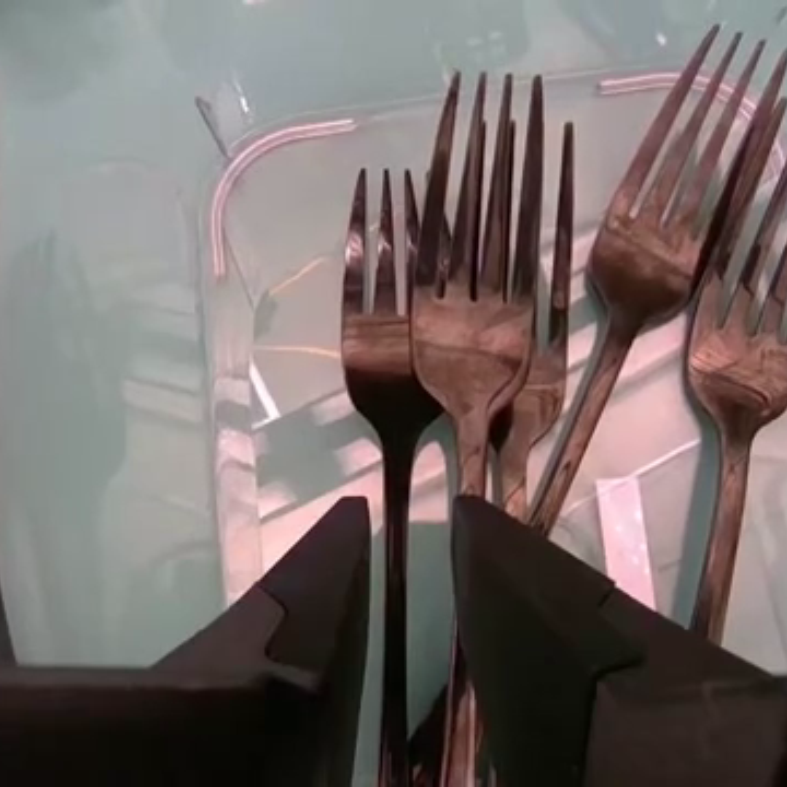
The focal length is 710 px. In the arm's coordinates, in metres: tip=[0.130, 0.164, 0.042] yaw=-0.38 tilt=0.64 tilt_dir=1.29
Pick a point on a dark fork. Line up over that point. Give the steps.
Dark fork: at (394, 403)
Where the gripper would land: (404, 546)
Gap right in the image: about -0.001 m
Gap up in the image: about 0.030 m
Image right, in the arm's axes = (cos(yaw), sin(yaw)) = (cos(-0.38), sin(-0.38)) = (0.929, -0.371)
Image up, in the arm's axes = (-sin(yaw), cos(yaw)) = (0.371, 0.929)
Move = gap right * image right + gap up * image up = -0.001 * (0.929, -0.371) + 0.030 * (0.371, 0.929) = (0.010, 0.028) m
Target = tip + move = (0.130, 0.164) + (0.010, 0.028) = (0.140, 0.192) m
Distance to move = sqrt(0.010^2 + 0.028^2) = 0.030 m
Already lined up (within 0.02 m)? 0.030 >= 0.02, so no
